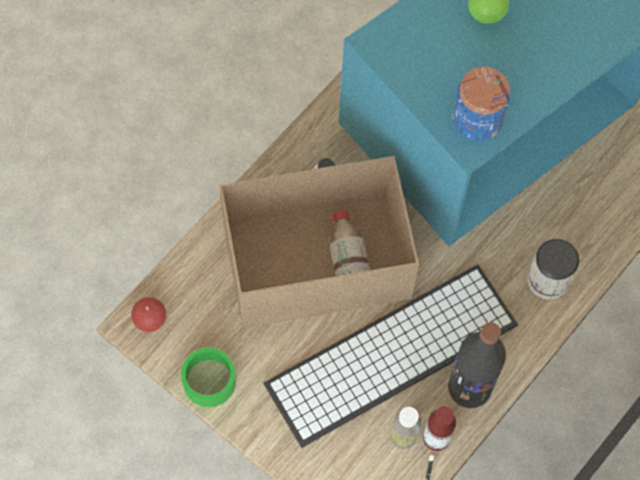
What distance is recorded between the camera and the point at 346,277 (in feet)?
8.40

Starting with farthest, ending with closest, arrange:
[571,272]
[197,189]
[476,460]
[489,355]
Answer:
[197,189]
[476,460]
[571,272]
[489,355]

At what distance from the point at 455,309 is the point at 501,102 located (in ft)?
1.48

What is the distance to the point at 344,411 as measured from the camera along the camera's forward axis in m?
2.63

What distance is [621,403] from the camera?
3457 millimetres

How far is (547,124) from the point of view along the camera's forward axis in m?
2.85

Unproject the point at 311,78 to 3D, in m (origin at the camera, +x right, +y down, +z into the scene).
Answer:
(-0.020, -0.388, 3.744)

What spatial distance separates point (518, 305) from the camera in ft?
8.94

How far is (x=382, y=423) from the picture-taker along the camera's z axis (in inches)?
103.98

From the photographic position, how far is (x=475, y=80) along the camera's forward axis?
7.920 feet

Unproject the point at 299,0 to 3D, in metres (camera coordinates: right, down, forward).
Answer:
(-0.050, -0.587, 3.823)

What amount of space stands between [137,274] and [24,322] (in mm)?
274

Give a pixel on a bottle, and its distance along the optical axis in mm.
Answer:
(405, 428), 2531 mm

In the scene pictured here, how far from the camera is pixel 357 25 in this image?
3.80 metres

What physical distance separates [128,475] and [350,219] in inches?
36.93

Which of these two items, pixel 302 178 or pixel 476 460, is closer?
pixel 302 178

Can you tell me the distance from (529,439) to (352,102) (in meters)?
1.06

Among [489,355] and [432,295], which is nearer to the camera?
[489,355]
